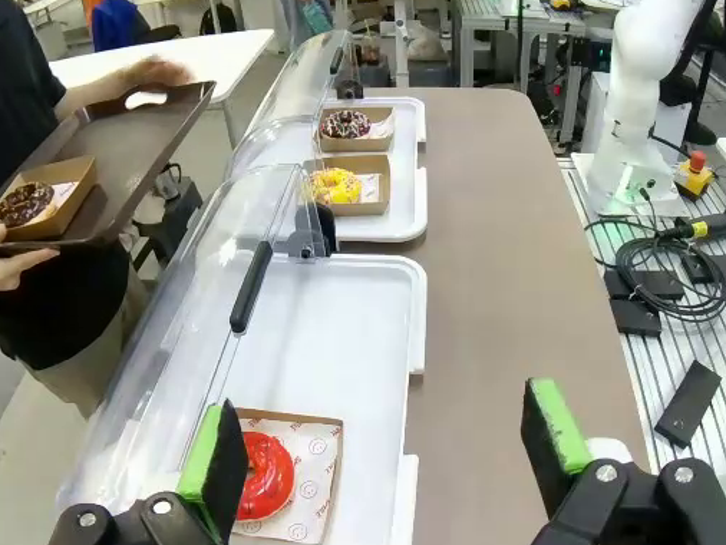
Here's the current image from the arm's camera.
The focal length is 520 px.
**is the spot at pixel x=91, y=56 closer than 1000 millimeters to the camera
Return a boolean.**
False

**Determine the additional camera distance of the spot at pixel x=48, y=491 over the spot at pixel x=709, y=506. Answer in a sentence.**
Along the optical axis, the spot at pixel x=48, y=491 is offset behind the spot at pixel x=709, y=506 by 1232 millimeters.

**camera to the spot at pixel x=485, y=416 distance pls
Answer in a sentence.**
Along the camera's viewing axis, the spot at pixel x=485, y=416 is 524 millimeters out.

